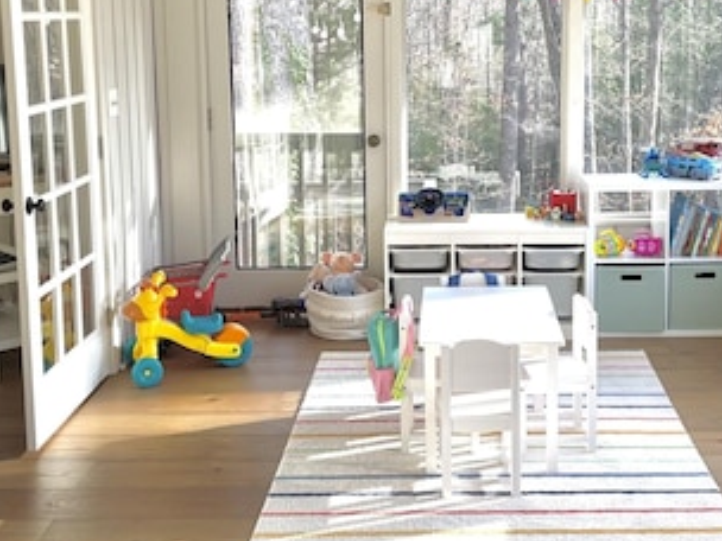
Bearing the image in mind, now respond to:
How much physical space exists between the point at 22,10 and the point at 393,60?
7.52 ft

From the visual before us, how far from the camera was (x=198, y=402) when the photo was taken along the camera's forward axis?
4932 mm

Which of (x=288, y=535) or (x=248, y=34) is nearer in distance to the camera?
(x=288, y=535)

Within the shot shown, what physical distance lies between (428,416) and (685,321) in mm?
2172

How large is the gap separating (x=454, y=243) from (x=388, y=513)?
219cm

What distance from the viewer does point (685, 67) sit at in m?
5.81

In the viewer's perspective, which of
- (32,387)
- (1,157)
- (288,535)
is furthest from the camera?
(1,157)

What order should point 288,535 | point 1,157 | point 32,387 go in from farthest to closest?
point 1,157 > point 32,387 > point 288,535

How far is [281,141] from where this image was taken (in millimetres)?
6157

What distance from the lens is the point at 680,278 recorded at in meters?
5.63

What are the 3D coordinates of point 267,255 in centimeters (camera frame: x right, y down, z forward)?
(-53, -9, 629)

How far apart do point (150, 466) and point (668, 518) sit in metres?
1.90

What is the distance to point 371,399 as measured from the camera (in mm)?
4884

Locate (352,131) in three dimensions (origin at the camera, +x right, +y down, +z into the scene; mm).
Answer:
(-44, -773, 6108)

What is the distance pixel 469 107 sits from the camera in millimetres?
6041

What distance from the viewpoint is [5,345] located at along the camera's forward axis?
543 centimetres

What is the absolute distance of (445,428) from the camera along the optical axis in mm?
3690

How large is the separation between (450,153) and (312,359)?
1455 mm

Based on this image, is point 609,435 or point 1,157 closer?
point 609,435

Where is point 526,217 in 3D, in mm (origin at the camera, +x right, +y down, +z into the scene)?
(899, -292, 5970)

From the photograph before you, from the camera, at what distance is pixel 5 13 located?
403cm

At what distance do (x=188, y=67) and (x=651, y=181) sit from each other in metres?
2.56

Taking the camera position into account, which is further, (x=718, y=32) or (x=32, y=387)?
(x=718, y=32)
